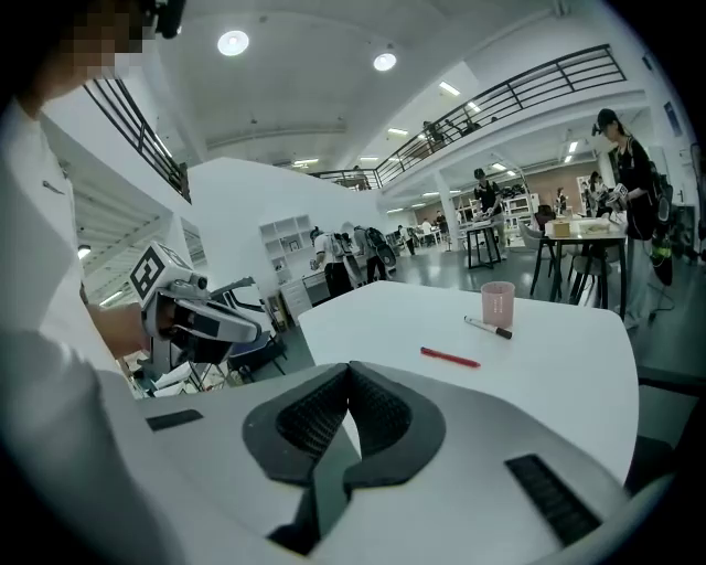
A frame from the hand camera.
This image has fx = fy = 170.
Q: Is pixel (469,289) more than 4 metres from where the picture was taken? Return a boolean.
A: False
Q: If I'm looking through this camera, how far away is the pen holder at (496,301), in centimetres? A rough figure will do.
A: Around 33 centimetres
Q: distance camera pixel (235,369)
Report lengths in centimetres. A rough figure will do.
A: Around 159 centimetres
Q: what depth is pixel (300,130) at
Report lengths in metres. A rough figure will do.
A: Around 4.66 metres
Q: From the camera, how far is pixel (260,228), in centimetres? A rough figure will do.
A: Around 279 centimetres
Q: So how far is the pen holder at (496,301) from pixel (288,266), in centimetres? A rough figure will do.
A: Around 314 centimetres
